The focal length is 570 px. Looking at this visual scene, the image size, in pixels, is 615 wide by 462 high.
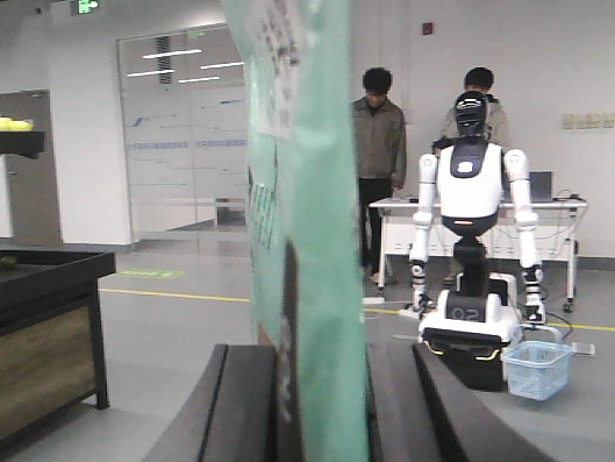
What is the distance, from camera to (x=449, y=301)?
2976mm

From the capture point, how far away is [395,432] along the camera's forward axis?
0.08 m

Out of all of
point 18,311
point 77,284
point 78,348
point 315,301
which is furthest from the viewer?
point 78,348

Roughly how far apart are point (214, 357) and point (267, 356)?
0.035ft

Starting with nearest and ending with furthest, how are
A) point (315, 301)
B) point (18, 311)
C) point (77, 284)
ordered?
point (315, 301) < point (18, 311) < point (77, 284)

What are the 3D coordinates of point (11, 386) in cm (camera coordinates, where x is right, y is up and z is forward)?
(-116.9, -61.6, 230.8)

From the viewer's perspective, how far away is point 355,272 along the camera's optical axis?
2.99 inches

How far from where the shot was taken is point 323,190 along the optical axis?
76 millimetres

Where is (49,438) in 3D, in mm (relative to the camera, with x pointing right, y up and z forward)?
(-1145, -921, 2594)

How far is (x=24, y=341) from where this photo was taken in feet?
7.75

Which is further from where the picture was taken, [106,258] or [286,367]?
[106,258]

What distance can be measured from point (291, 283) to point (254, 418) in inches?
0.91

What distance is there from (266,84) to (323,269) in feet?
0.14

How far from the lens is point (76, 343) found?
8.748 feet

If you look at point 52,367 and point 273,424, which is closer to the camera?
point 273,424

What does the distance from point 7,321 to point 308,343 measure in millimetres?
2512

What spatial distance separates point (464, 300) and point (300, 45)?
3011mm

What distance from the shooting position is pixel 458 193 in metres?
2.82

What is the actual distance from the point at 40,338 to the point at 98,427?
51.8 centimetres

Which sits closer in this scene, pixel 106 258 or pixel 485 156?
pixel 106 258

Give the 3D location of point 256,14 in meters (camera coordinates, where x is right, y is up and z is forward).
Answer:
(-0.009, 0.039, 0.103)

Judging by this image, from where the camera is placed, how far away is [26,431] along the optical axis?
94.53 inches

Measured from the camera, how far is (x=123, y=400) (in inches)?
114.65
